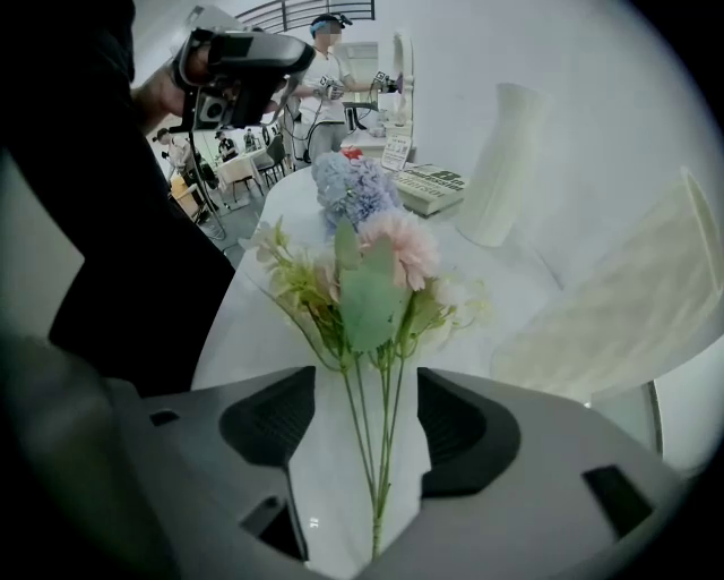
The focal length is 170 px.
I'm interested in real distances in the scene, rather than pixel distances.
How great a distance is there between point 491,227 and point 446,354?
212mm

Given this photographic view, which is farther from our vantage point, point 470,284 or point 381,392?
point 470,284

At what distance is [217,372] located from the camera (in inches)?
5.55

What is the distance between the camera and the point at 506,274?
0.219m

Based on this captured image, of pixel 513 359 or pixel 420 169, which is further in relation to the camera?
pixel 420 169

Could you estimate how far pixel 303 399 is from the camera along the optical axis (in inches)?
3.00

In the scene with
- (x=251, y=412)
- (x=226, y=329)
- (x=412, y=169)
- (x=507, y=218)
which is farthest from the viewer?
(x=412, y=169)

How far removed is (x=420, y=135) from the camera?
762 millimetres

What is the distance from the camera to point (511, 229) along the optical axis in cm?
29.4

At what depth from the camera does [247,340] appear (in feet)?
0.546

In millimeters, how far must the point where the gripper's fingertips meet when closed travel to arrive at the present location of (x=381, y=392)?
61

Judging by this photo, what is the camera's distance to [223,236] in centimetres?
181.2

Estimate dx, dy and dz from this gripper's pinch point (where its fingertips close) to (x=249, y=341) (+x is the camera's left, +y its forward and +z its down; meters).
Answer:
(0.122, 0.059, 0.012)

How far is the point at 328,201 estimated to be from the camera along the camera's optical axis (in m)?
0.188

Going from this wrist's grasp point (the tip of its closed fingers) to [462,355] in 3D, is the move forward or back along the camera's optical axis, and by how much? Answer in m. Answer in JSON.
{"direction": "forward", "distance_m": 0.049}

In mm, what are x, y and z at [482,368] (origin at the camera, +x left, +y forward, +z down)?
(-122, 144, 87)

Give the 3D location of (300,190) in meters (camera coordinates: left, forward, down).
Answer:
(0.176, 0.419, -0.257)

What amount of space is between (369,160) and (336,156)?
0.115 feet

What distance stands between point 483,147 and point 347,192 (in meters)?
0.217

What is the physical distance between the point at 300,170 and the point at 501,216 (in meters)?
0.663

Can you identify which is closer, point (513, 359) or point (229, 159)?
point (513, 359)

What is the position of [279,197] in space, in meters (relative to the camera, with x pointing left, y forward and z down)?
(0.225, 0.401, -0.231)

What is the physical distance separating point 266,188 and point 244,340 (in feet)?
11.506

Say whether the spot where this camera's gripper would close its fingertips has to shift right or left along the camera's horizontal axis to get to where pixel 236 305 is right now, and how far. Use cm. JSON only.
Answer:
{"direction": "left", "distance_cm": 16.1}

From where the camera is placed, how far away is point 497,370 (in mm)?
140

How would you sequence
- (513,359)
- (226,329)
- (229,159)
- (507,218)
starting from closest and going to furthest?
(513,359)
(226,329)
(507,218)
(229,159)

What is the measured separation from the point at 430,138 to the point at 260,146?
369.6 cm
